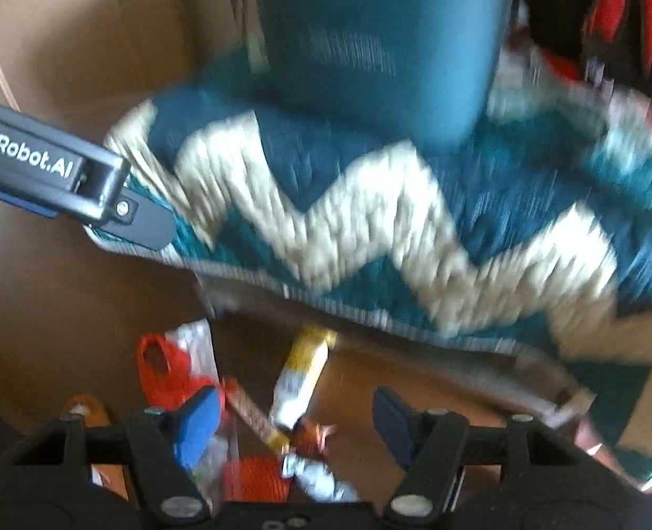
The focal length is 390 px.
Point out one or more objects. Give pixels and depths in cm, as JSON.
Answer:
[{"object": "teal bin", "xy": [379, 36], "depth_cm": 23.8}, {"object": "crumpled silver foil", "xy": [319, 478], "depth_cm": 44.0}]

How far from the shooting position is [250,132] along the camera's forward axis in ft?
1.056

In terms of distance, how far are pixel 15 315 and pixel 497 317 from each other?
941 millimetres

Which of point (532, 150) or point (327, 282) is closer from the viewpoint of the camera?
point (532, 150)

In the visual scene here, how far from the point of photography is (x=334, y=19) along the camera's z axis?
242 millimetres

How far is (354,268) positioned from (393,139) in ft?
0.388

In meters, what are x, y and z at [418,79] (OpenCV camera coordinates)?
(0.068, -0.135, 0.255)

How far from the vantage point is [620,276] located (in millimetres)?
231

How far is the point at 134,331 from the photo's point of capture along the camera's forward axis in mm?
652

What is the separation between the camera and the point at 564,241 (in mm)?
244

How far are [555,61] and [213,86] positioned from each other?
0.445 metres

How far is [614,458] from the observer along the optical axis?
1.043ft

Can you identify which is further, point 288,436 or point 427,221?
point 288,436

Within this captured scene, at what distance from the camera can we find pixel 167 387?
556mm

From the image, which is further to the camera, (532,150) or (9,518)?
(532,150)

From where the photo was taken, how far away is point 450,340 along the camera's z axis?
38.2cm

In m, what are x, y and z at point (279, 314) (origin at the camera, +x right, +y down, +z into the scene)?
(-0.065, 0.069, 0.536)

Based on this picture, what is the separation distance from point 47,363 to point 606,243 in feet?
2.864
